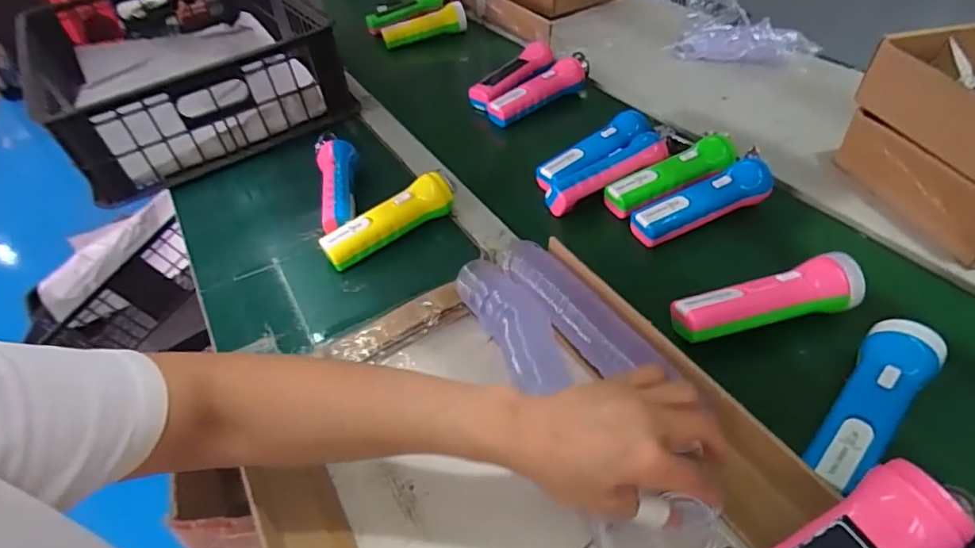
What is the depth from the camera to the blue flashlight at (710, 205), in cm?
59.8
